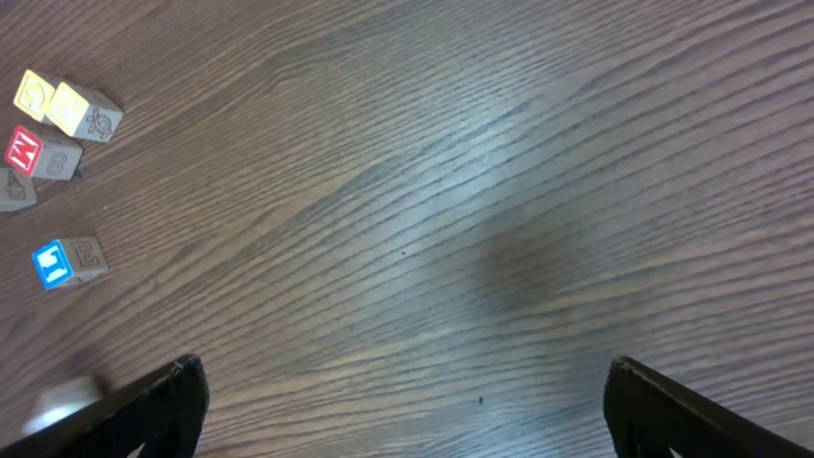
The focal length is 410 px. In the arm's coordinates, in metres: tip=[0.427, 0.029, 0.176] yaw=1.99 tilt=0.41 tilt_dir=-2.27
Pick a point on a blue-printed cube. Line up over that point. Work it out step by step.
Blue-printed cube: at (69, 261)
Spot straight below the gripper: (457, 264)
Offset right in the image ≈ -0.288 m
Offset up in the image ≈ -0.004 m
Image right, in the arm's axes = (cos(yaw), sin(yaw)) = (cos(1.99), sin(1.99)) = (-0.407, 0.913)
Image up, in the arm's axes = (-sin(yaw), cos(yaw)) = (-0.913, -0.407)
Move = offset right × image right + offset up × image up = -0.288 × (-0.407, 0.913) + (-0.004) × (-0.913, -0.407) = (0.121, -0.261) m
Goal = tip + move = (0.427, 0.029) + (0.121, -0.261) = (0.548, -0.232) m
Distance to move = √(0.121² + (-0.261)²) = 0.288 m
Lined up before the move (within 0.02 m)? 0.288 ≥ 0.02, so no
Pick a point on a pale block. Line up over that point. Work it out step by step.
Pale block: at (38, 84)
Spot straight below the gripper: (457, 264)
Offset right in the image ≈ -0.308 m
Offset up in the image ≈ 0.127 m
Image right, in the arm's axes = (cos(yaw), sin(yaw)) = (cos(1.99), sin(1.99)) = (-0.407, 0.913)
Image up, in the arm's axes = (-sin(yaw), cos(yaw)) = (-0.913, -0.407)
Move = offset right × image right + offset up × image up = -0.308 × (-0.407, 0.913) + 0.127 × (-0.913, -0.407) = (0.009, -0.333) m
Goal = tip + move = (0.427, 0.029) + (0.009, -0.333) = (0.436, -0.304) m
Distance to move = √(0.009² + (-0.333)²) = 0.333 m
Lined up before the move (within 0.02 m)? 0.333 ≥ 0.02, so no
